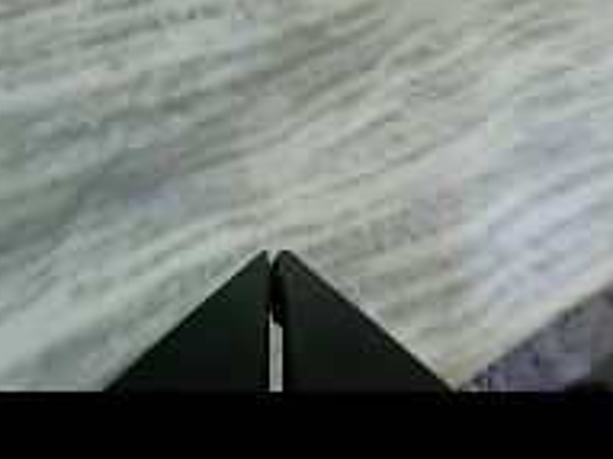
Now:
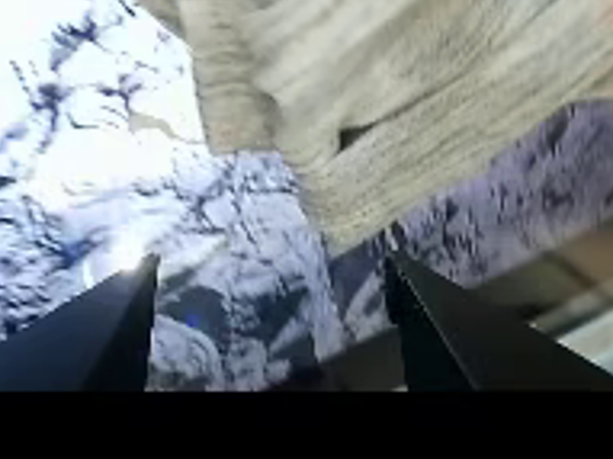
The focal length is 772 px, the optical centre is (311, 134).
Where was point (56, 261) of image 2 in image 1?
out of view
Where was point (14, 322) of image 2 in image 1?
out of view
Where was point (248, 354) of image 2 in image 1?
out of view
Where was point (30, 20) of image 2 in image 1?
out of view
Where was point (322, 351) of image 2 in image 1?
out of view
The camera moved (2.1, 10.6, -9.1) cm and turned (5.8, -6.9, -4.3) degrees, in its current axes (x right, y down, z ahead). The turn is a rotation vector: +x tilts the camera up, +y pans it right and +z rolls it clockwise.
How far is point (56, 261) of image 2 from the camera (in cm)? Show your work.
In image 1: out of view, so can't triangulate
Estimated depth ~ 32.9 cm
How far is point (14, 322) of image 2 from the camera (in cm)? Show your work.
In image 1: out of view, so can't triangulate
Estimated depth ~ 33.4 cm
